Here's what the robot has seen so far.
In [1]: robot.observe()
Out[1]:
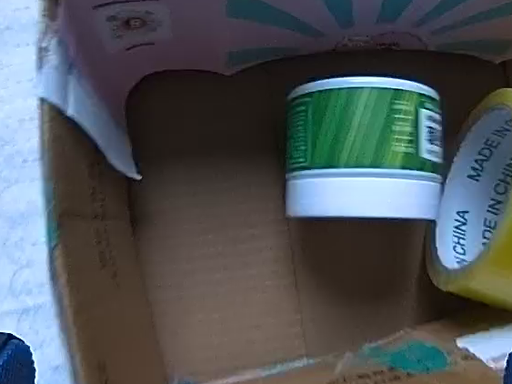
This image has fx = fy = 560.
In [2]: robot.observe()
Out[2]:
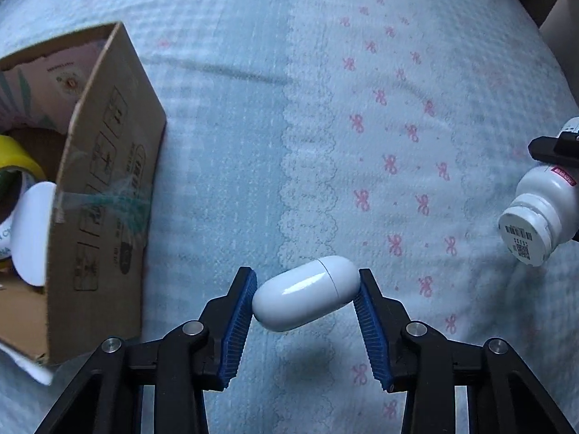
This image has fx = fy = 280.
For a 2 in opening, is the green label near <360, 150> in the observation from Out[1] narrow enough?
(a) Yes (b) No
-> a
